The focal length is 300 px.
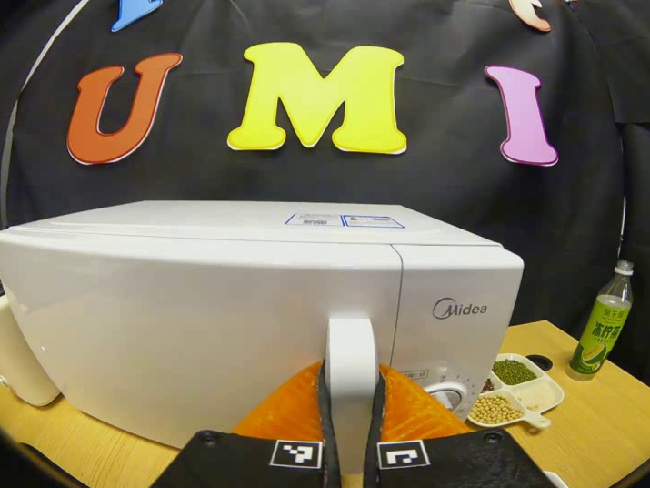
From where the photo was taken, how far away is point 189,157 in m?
0.50

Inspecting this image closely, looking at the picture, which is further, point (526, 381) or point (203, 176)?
point (203, 176)

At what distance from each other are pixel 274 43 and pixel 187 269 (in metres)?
0.61

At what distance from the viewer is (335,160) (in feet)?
1.73

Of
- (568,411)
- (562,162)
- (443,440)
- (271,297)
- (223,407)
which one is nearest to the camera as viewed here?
(443,440)

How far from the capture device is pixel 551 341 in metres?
0.38

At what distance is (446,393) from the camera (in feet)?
0.47

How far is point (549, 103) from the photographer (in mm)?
467

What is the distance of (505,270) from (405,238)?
5.9cm

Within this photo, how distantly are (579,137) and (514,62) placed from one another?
272mm

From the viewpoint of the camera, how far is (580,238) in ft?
1.60

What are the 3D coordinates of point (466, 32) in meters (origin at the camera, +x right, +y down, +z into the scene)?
(0.329, -0.601, 0.470)

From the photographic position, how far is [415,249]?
0.14m

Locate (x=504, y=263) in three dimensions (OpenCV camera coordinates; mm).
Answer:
(90, 12, 126)

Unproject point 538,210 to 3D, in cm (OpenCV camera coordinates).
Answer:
(47.0, -8.3, 51.4)

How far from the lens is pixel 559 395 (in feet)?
0.77

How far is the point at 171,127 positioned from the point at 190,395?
0.55m

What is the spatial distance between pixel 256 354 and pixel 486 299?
123 millimetres

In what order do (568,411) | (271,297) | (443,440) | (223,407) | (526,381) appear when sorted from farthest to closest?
(526,381), (568,411), (223,407), (271,297), (443,440)

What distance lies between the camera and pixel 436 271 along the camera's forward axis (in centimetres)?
12.6

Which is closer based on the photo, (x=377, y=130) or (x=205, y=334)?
(x=205, y=334)

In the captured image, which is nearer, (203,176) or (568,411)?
(568,411)
